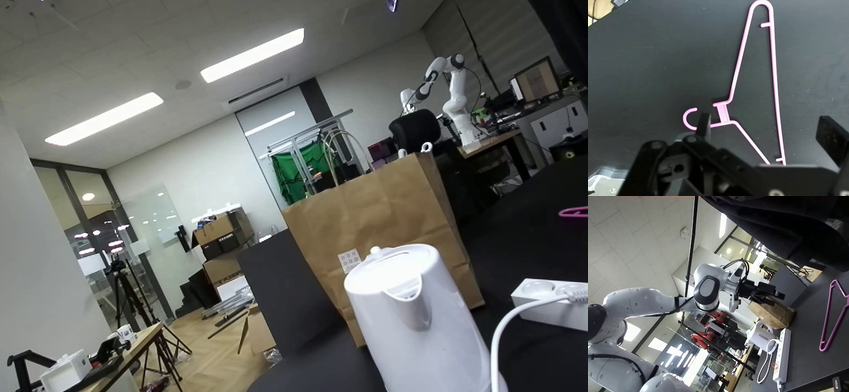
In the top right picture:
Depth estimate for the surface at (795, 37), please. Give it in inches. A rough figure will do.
13 in
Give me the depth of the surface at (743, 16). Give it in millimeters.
323 mm
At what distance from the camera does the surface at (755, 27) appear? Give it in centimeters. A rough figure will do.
33 cm
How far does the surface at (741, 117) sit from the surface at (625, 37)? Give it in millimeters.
260 mm
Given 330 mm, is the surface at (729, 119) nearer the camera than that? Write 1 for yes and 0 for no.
0
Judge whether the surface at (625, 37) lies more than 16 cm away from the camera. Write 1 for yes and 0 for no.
1
